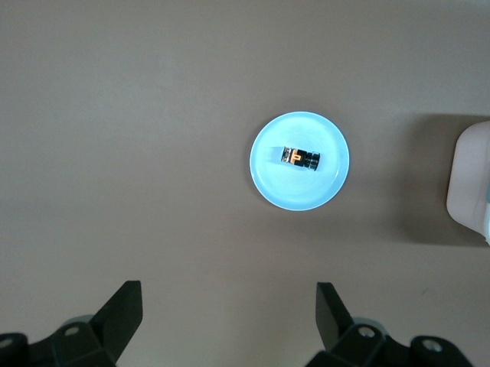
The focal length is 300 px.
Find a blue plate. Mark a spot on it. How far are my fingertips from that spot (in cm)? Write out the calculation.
Where the fingertips would meet: at (228, 298), depth ~ 16.4 cm
Blue plate: at (293, 187), depth ~ 57.7 cm
Ahead = object depth - fingertip depth = 57.7 - 16.4 = 41.3 cm
Right of the fingertips ~ 10.0 cm
Down from the fingertips ~ -6.0 cm
Total distance = sqrt(ahead**2 + right**2 + down**2) = sqrt(41.3**2 + 10.0**2 + (-6.0)**2) = 42.9 cm
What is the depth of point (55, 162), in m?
0.574
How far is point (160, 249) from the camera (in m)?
0.602
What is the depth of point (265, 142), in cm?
56.0
